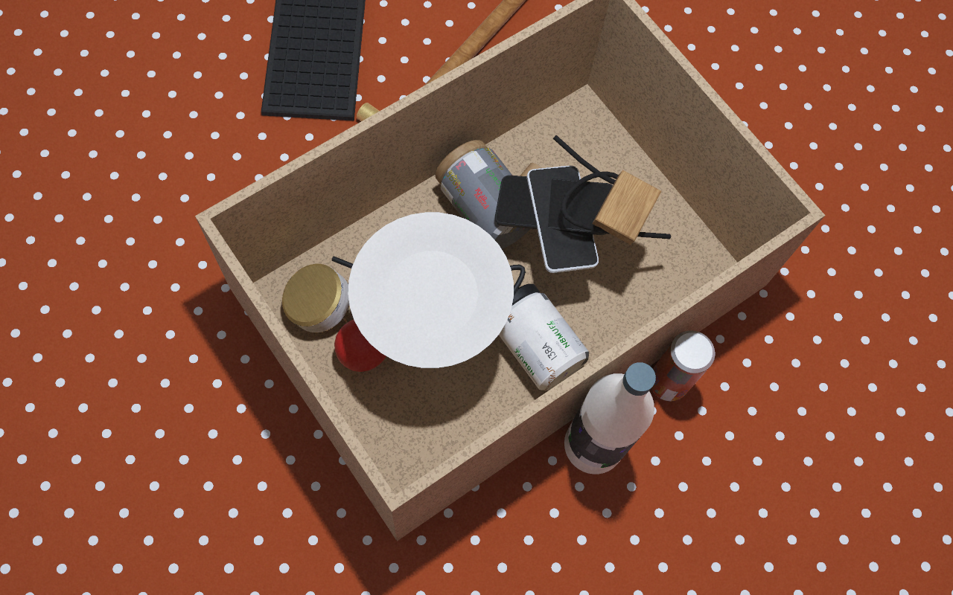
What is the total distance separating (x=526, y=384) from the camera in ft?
4.336

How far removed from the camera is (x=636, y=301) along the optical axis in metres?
1.371

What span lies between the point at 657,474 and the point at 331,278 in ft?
1.576

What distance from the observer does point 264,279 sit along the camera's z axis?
135.7cm

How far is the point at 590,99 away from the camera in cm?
148.1

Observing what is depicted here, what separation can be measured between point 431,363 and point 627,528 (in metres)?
0.333

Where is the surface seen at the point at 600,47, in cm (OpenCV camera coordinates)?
(16.9, -34.2, 139.7)

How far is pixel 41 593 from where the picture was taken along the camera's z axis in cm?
120.5

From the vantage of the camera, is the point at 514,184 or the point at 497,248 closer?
the point at 497,248

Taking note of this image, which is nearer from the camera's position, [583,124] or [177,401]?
[177,401]

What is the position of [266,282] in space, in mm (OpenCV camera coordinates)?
(-278, -19, 1355)

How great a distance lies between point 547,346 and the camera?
126.0cm

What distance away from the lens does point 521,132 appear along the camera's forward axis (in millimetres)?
1456

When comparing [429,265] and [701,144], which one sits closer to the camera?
[429,265]

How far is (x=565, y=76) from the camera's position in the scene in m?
1.420

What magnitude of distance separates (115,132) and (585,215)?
2.193 ft

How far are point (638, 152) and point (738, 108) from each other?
6.74 inches
